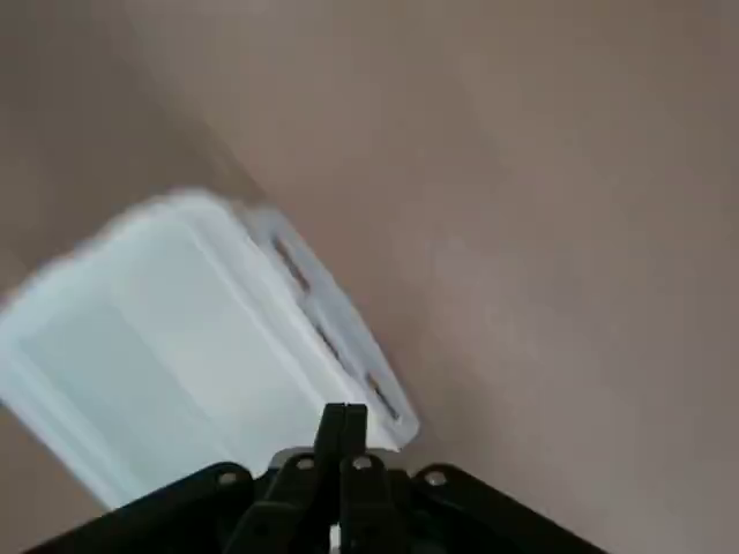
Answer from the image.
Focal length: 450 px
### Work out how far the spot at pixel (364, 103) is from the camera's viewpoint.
336 millimeters

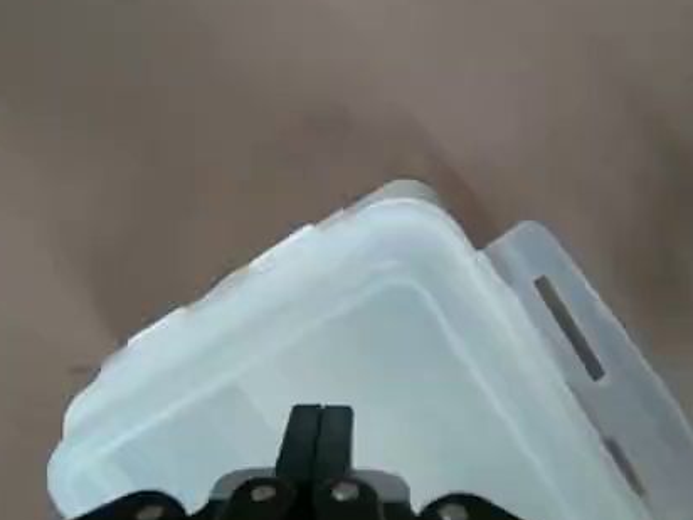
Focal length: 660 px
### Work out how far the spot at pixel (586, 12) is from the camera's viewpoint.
268 millimeters

